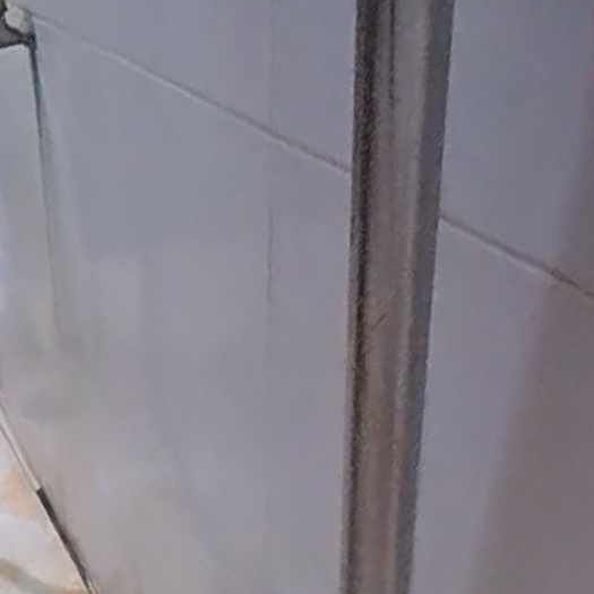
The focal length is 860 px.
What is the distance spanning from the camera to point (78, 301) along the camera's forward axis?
79.0 cm

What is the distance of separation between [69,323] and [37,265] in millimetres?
94

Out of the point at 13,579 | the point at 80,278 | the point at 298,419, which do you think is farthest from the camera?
the point at 13,579

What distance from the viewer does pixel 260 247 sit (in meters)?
0.47

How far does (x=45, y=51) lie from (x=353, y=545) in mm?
511

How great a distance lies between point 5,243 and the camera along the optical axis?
3.313ft

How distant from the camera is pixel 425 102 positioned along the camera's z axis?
0.905ft

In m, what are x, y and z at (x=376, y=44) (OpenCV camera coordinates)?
(0.026, -0.081, 0.274)

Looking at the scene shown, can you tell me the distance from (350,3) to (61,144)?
1.536ft

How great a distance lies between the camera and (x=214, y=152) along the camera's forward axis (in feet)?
1.61

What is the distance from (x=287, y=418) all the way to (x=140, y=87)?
246 mm

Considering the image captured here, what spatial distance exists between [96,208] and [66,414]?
12.99 inches

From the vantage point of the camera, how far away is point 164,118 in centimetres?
54.7

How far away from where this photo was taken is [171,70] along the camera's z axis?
1.713ft

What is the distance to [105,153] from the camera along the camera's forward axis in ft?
2.14

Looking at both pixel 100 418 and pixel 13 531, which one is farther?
pixel 13 531

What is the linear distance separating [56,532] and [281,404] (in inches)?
26.92

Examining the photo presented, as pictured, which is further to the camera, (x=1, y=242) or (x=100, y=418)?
(x=1, y=242)

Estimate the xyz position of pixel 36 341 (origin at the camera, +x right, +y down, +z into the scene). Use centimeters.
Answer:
(-29.7, 5.0, 97.8)

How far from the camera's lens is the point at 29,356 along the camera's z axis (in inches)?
40.54

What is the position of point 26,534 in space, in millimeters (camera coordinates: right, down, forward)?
(-332, 291, 1062)

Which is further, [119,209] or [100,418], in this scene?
[100,418]

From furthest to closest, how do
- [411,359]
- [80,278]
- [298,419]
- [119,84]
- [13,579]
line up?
[13,579] → [80,278] → [119,84] → [298,419] → [411,359]
